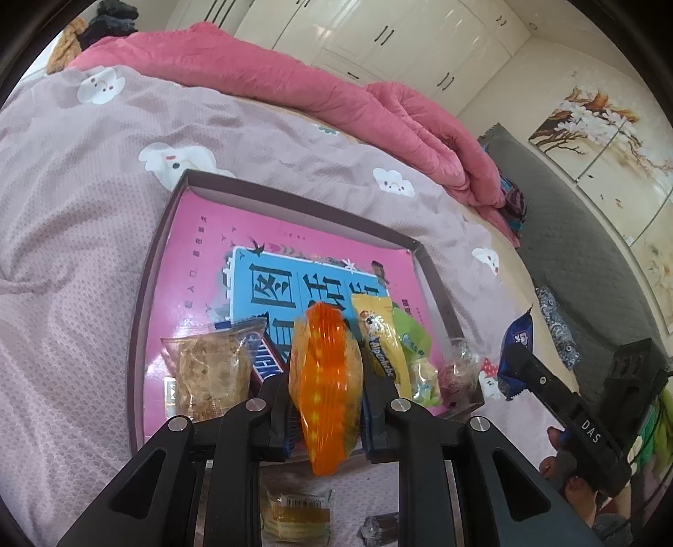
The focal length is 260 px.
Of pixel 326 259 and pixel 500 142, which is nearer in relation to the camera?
pixel 326 259

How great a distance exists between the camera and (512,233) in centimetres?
126.0

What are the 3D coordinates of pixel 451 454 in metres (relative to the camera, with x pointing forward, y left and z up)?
(0.061, -0.037, -0.051)

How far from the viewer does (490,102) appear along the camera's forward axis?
175.1 cm

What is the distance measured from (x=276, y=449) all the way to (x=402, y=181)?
1.685ft

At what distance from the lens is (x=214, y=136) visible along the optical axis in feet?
0.84

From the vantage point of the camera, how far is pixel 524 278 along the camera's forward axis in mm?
941

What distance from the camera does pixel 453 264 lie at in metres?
0.39

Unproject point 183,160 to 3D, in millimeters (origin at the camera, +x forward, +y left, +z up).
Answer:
(223, 160, 139)

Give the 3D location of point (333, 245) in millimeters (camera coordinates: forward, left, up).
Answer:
(278, -2, 46)

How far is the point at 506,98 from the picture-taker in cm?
157.6

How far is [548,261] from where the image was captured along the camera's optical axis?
109.2cm

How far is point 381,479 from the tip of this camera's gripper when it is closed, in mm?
124

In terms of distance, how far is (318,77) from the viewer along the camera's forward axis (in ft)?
1.63

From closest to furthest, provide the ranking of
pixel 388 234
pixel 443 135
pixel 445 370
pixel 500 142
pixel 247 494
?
pixel 247 494, pixel 445 370, pixel 388 234, pixel 443 135, pixel 500 142

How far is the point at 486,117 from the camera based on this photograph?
5.971 ft

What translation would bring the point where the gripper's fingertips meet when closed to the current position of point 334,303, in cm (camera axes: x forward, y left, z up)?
(10.2, -0.3, 2.1)

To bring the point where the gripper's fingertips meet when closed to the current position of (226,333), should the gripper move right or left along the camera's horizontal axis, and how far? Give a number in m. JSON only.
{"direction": "left", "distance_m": 0.055}

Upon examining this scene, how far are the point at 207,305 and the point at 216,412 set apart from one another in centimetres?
8.4

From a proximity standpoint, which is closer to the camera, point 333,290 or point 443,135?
point 333,290

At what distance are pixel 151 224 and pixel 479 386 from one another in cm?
34.8

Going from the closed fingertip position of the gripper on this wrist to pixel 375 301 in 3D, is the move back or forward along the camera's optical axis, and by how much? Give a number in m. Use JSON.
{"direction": "forward", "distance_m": 0.088}

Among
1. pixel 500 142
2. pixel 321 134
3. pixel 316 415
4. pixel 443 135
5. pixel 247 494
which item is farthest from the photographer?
pixel 500 142

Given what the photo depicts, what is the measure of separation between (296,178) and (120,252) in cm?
23.3

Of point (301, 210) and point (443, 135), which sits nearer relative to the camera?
point (301, 210)

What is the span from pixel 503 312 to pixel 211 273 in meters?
0.51

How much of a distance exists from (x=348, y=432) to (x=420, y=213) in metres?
0.45
